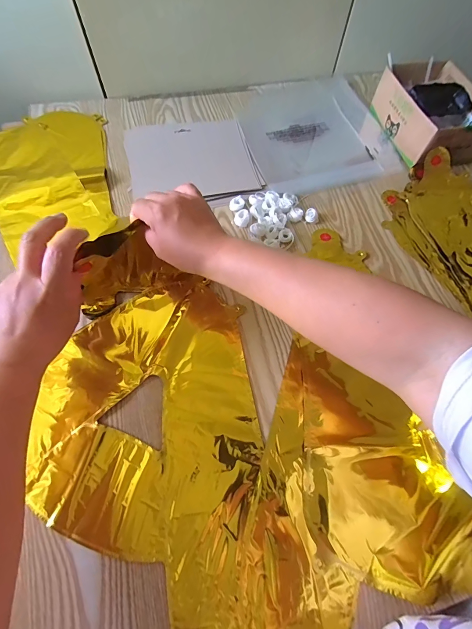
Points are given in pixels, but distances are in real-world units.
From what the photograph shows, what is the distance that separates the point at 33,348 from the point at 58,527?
169 millimetres

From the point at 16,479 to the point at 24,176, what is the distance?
44.2 cm

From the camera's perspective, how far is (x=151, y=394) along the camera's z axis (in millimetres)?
337

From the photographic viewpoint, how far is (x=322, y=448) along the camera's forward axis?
0.319m

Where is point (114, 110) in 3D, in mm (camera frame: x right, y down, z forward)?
(-223, -374, 559)

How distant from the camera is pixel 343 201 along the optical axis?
48.4 cm

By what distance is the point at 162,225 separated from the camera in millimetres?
302

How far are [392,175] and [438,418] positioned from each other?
1.479ft

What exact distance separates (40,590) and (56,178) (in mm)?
499

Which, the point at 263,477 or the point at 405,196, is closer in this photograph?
the point at 263,477

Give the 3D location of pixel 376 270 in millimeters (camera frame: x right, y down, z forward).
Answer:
(197, -62, 427)

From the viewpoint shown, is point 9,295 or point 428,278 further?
point 428,278

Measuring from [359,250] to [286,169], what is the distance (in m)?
0.190

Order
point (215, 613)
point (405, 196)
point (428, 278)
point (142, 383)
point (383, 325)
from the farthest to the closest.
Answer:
point (405, 196), point (428, 278), point (142, 383), point (215, 613), point (383, 325)

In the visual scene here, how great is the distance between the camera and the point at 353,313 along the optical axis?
0.763ft

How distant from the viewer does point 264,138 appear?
540 millimetres

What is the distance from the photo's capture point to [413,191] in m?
0.490

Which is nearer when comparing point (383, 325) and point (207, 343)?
point (383, 325)

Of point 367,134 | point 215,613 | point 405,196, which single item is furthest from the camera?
point 367,134

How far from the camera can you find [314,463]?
314 mm

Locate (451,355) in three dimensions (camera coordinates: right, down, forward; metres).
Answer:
(0.143, 0.027, 0.204)

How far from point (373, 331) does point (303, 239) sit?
0.820 ft

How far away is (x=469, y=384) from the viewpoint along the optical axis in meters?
0.190
